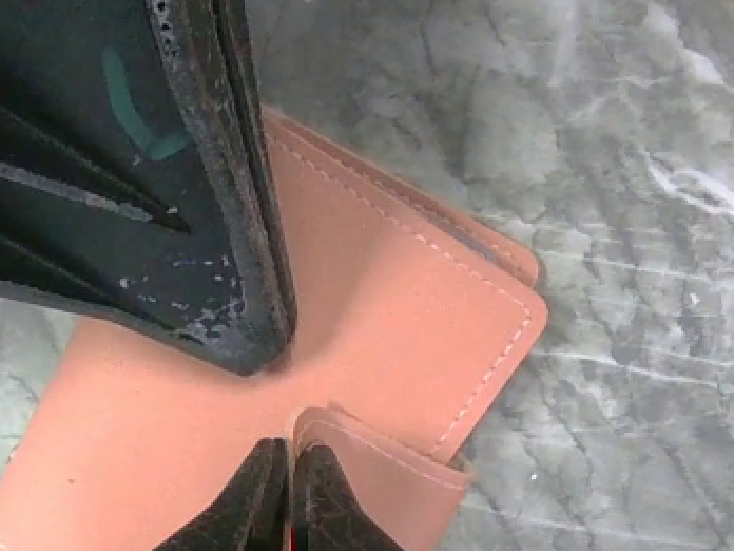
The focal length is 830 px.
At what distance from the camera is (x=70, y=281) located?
0.130 m

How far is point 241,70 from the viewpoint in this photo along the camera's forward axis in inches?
4.78

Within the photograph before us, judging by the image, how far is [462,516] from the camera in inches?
6.64

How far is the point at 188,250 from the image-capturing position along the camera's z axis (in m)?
0.126

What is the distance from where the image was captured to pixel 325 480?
0.119m

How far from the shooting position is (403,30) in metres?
0.164

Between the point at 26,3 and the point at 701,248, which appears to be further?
the point at 701,248

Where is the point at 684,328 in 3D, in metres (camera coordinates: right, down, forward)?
(0.061, 0.010, 0.161)

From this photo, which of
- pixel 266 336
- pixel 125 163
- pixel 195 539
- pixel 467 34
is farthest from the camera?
pixel 467 34

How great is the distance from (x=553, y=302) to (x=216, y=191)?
2.99 inches

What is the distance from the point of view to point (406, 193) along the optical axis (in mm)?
163

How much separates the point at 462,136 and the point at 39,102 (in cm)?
8.2

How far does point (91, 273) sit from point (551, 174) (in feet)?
0.285

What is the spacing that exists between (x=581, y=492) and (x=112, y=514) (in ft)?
0.312

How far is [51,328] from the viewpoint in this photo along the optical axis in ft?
0.582

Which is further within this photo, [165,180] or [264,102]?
[264,102]

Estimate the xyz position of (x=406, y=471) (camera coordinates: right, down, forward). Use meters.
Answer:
(0.007, 0.037, 0.156)

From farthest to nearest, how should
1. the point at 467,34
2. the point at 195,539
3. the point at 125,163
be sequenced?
the point at 467,34 > the point at 125,163 > the point at 195,539

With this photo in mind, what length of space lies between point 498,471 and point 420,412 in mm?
24

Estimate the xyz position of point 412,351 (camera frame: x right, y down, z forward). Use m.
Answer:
(0.008, 0.014, 0.156)

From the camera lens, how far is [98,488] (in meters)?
0.163

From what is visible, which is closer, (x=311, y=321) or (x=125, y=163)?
(x=125, y=163)

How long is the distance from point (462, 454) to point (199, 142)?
0.090 metres
